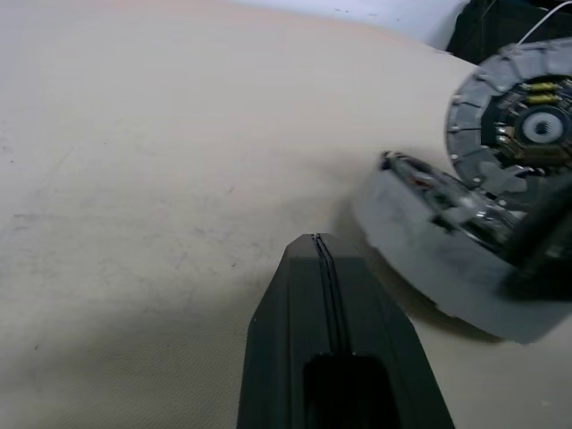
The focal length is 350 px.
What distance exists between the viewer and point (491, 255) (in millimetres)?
105

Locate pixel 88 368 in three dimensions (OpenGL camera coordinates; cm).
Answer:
(-5.7, -4.4, -10.1)

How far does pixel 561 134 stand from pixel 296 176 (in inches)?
4.98

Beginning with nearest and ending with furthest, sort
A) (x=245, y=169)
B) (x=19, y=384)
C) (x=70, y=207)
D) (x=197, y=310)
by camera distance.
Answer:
(x=19, y=384) < (x=197, y=310) < (x=70, y=207) < (x=245, y=169)

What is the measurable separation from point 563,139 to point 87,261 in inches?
7.89

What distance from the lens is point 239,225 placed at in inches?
6.58

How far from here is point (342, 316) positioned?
2.49 inches

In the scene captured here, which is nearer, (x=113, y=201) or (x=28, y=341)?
(x=28, y=341)

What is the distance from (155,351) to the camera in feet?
0.36

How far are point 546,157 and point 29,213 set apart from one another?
0.731ft

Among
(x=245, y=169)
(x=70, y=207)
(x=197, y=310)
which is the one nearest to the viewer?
(x=197, y=310)

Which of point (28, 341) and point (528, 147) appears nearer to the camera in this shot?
point (28, 341)

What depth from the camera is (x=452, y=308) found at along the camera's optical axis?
11.5cm

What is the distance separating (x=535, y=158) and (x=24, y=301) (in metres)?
0.21

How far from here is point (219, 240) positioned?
0.516 feet

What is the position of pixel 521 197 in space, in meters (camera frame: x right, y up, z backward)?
(0.107, 0.008, -0.158)

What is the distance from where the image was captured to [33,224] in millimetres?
143

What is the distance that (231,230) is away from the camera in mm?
164

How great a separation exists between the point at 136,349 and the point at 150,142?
136 millimetres

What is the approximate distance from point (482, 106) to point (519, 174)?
0.04m

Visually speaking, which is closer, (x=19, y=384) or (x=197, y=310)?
(x=19, y=384)

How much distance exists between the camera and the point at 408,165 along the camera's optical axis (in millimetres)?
146

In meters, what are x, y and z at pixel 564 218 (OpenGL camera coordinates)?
(0.076, -0.001, -0.095)
